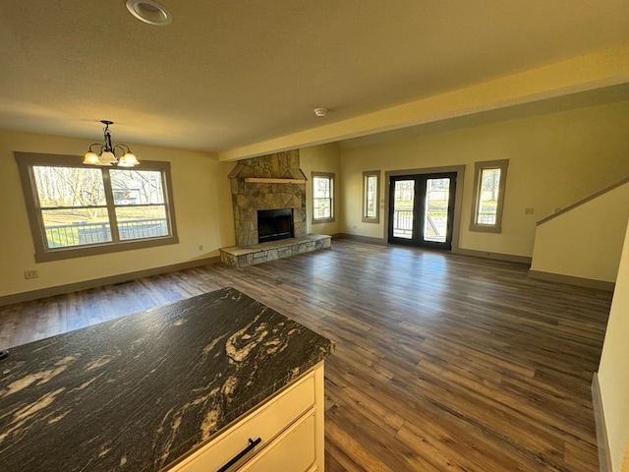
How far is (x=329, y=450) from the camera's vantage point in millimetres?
1532

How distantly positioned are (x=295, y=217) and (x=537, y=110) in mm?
5389

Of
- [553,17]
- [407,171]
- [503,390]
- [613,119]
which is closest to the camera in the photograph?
[553,17]

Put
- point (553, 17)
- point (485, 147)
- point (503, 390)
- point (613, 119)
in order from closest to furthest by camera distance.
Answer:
point (553, 17)
point (503, 390)
point (613, 119)
point (485, 147)

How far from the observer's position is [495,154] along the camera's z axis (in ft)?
17.1

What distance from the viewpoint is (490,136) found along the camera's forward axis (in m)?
5.25

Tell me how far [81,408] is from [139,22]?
5.87 ft

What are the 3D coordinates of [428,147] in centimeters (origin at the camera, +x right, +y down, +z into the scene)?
(276, -216, 612)

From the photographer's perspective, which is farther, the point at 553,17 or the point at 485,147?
the point at 485,147

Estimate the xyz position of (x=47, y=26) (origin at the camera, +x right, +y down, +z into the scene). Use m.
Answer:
(-1.45, -1.14, 1.37)

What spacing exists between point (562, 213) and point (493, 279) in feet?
4.62

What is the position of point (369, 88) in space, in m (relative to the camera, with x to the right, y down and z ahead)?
(0.49, -1.32, 2.26)

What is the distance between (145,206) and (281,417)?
199 inches

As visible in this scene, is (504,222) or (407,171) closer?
(504,222)

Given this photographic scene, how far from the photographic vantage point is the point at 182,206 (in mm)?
5129

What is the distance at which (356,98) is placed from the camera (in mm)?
2508

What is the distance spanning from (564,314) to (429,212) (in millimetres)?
3668

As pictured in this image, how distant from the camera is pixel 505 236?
17.3 feet

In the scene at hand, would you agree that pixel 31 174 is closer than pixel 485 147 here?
Yes

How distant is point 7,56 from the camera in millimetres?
1633

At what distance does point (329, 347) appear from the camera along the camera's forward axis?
43.1 inches

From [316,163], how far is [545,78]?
18.9ft

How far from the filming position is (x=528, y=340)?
8.34ft
